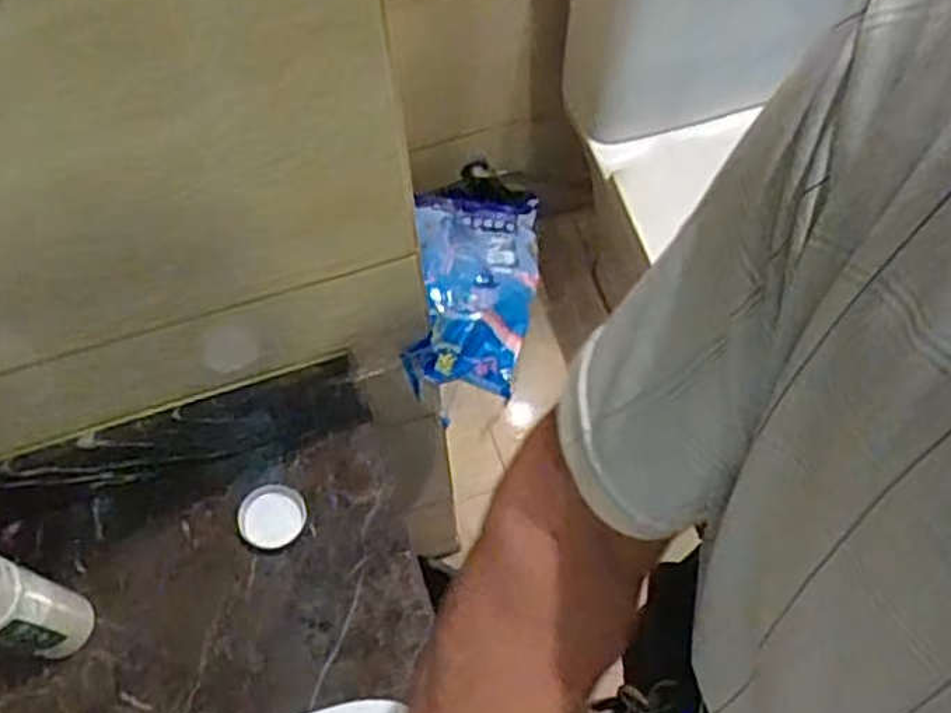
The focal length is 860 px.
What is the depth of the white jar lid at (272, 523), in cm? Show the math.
Edge pixels: (236, 519), (308, 519)
Physical size ~ 6.6 cm
Size in pixels = 308 - 236 = 72 px
Depth = focal length * physical size / size in pixels = 860 * 6.6 / 72 = 78.8 cm
